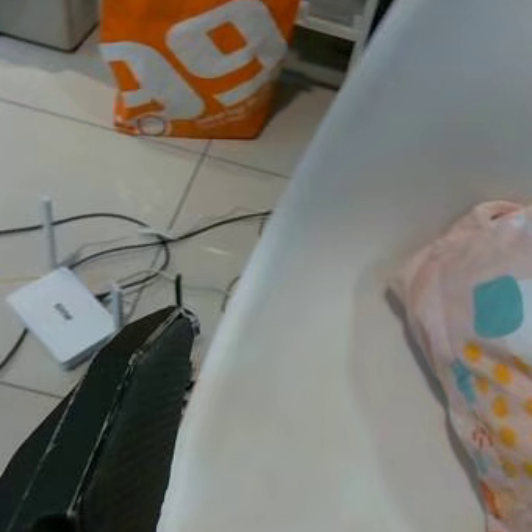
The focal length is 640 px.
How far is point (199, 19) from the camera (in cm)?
109.5
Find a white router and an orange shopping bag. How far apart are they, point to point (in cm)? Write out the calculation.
White router: pixel (61, 312), depth ≈ 95.3 cm
Orange shopping bag: pixel (201, 14), depth ≈ 109.3 cm
Gap in the image plane ≈ 52.9 cm
Depth gap = 109.3 − 95.3 = 14.0 cm
Distance = √(gap in the image plane² + depth gap²) = √(52.9² + 14.0²) = 54.7 cm
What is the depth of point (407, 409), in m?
0.580
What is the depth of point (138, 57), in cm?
111.1
